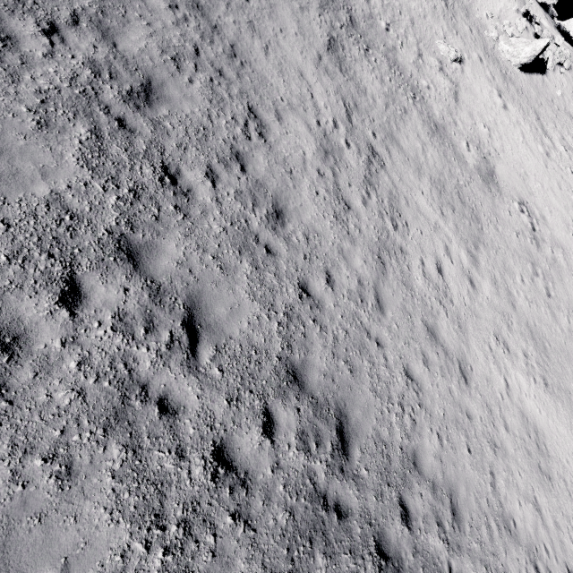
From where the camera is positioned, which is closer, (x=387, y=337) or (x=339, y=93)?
(x=387, y=337)

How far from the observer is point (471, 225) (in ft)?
44.8

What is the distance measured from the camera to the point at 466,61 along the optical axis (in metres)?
20.8

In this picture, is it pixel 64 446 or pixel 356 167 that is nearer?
pixel 64 446

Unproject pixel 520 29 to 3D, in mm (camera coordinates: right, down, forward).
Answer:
(21017, -23026, 25719)

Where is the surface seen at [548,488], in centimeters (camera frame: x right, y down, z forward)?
(890, 686, 973)

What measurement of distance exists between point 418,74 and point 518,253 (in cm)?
1186

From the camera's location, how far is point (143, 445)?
171 inches

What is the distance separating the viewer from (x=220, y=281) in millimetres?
6113

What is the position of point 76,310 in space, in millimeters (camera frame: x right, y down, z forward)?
(-3303, 373, 4508)

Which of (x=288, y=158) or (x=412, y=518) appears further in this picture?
(x=288, y=158)

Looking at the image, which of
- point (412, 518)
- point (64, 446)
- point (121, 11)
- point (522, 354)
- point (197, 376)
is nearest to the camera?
point (64, 446)

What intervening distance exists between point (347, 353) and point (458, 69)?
23342mm

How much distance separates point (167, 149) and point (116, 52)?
268 cm

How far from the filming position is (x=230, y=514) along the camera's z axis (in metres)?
4.66

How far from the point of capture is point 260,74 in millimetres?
9812

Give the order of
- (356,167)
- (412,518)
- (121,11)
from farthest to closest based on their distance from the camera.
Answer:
1. (356,167)
2. (121,11)
3. (412,518)

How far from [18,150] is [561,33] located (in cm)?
5852

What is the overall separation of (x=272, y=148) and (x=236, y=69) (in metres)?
2.96

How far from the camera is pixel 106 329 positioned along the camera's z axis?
4.63 meters

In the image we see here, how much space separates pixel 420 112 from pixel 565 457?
664 inches

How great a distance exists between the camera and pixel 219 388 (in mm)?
5312

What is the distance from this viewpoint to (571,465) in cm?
1066
